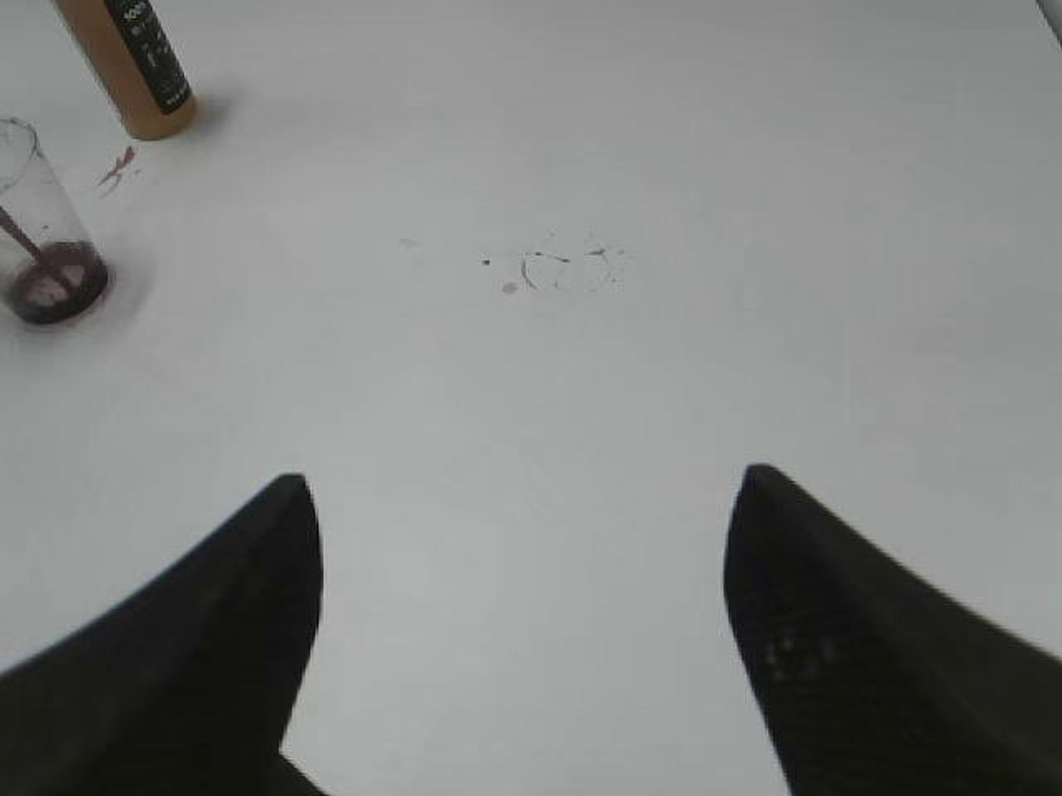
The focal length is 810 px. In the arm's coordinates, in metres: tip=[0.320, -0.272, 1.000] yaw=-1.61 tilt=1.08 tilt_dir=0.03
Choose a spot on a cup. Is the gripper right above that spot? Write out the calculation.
Cup: pixel (42, 224)
Spot straight below the gripper: below the image
Offset right in the image ≈ -0.258 m
Offset up in the image ≈ 0.257 m
Image right, in the arm's axes = (cos(yaw), sin(yaw)) = (cos(-1.61), sin(-1.61)) = (-0.039, -0.999)
Image up, in the arm's axes = (-sin(yaw), cos(yaw)) = (0.999, -0.039)
Move = offset right × image right + offset up × image up = -0.258 × (-0.039, -0.999) + 0.257 × (0.999, -0.039) = (0.267, 0.248) m
Target = tip + move = (0.320, -0.272) + (0.267, 0.248) = (0.587, -0.024) m
Distance to move = √(0.267² + 0.248²) = 0.364 m
Lined up (within 0.02 m)? 0.364 ≥ 0.02, so no
